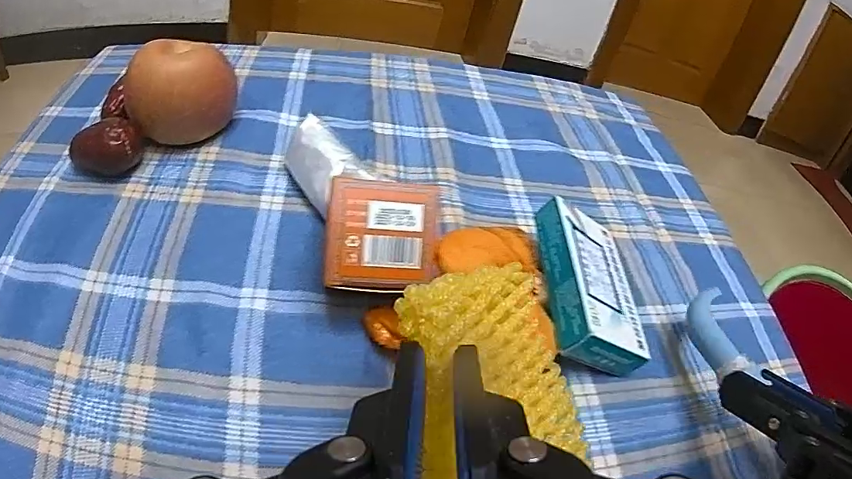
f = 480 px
Query: What distance separates the apple located at (x=183, y=103) from the white wrapper located at (x=319, y=157)? Answer in mm. Roughly is fine. Reply in plain English.
Result: About 91 mm, straight-line.
Query: What would you say the width of the small orange carton located at (x=381, y=234) is? Answer in mm. Roughly is fine. Reply in plain English.
Result: About 45 mm across.
Query: Estimate the true distance between the small orange carton located at (x=381, y=234) and the plaid tablecloth located at (x=141, y=312). Answer in mm. Roughly is fine. Reply in plain English.
Result: approx 118 mm
